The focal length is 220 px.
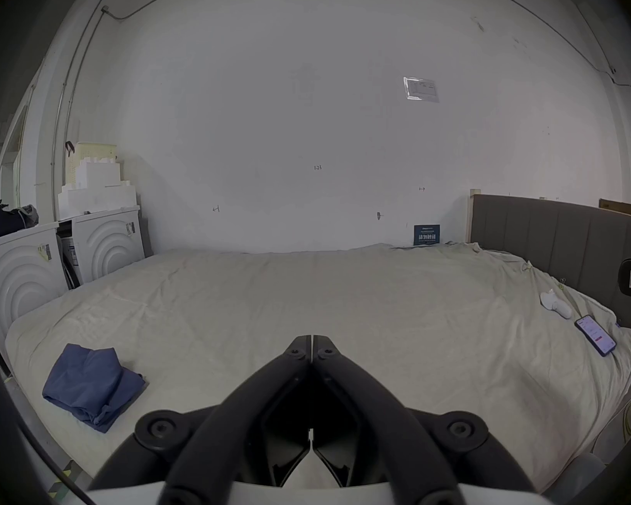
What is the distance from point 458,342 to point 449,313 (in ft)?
0.379

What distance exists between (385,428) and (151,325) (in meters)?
0.644

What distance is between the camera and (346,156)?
1.136m

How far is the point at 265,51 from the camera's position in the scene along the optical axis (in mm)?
964

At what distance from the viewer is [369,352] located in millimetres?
407

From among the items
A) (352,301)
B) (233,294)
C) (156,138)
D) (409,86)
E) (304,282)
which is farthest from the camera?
(156,138)

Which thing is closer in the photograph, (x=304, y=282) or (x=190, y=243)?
(x=304, y=282)

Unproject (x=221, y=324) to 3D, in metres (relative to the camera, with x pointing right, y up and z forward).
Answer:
(-0.237, -0.184, 0.505)

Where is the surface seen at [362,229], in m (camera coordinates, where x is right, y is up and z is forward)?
(0.270, 0.130, 1.234)

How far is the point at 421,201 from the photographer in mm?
1173

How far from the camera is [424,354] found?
38.0 cm

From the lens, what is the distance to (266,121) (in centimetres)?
110.3

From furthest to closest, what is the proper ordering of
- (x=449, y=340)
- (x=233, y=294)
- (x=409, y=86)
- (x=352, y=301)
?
1. (x=409, y=86)
2. (x=233, y=294)
3. (x=352, y=301)
4. (x=449, y=340)

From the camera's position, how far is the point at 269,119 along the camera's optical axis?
1.099 metres

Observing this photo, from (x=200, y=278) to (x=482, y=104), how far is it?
6.359 feet

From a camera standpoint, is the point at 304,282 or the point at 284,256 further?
the point at 284,256

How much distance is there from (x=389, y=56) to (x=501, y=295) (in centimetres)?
141.2

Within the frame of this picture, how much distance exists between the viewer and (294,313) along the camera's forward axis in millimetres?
564

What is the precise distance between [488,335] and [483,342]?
0.035 metres

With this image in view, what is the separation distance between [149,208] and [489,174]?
2372 millimetres

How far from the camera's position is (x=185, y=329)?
1.545 feet

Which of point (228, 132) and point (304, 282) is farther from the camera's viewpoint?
point (228, 132)

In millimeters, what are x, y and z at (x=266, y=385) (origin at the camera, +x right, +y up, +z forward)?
(-17, -48, 69)
